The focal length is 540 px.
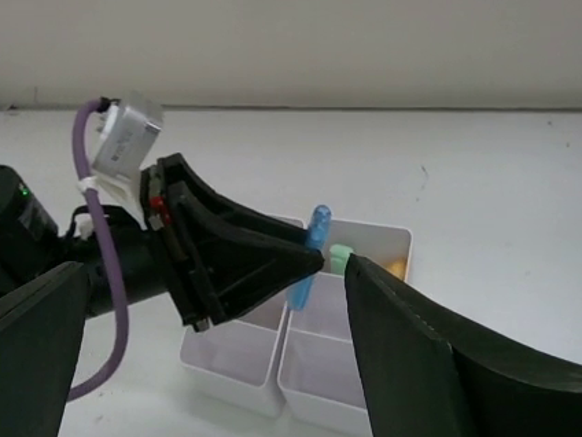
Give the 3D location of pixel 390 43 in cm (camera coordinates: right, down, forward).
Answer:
(13.5, -24.1, 75.3)

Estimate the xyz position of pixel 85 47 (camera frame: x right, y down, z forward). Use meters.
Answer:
(-0.353, -0.295, 0.893)

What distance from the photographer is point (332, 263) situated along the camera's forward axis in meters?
0.509

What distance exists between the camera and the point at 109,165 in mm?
294

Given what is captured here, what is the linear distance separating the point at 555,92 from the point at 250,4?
429 mm

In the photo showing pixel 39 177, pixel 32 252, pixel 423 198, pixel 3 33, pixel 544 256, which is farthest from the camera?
pixel 3 33

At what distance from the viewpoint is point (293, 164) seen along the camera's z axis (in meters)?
0.773

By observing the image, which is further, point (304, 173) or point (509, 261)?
point (304, 173)

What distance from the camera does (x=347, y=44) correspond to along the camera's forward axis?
2.524ft

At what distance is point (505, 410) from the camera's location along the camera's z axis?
2.58 inches

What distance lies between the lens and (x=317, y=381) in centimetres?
53.0

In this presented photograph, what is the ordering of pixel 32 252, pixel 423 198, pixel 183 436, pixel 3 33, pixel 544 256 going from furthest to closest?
pixel 3 33 > pixel 423 198 > pixel 544 256 > pixel 183 436 > pixel 32 252

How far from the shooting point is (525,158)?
706 millimetres

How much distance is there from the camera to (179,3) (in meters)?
0.783

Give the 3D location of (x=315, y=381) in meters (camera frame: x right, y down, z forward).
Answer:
(0.022, 0.156, 0.530)

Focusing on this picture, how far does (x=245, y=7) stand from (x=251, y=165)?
0.226 m

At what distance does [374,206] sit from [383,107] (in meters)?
0.208

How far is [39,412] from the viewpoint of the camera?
0.109 metres

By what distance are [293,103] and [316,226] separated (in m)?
0.533

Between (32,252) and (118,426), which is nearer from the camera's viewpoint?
(32,252)

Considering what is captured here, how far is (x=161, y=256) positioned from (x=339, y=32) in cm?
53.7

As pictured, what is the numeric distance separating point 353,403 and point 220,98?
56.4 cm

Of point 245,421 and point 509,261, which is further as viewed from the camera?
point 509,261
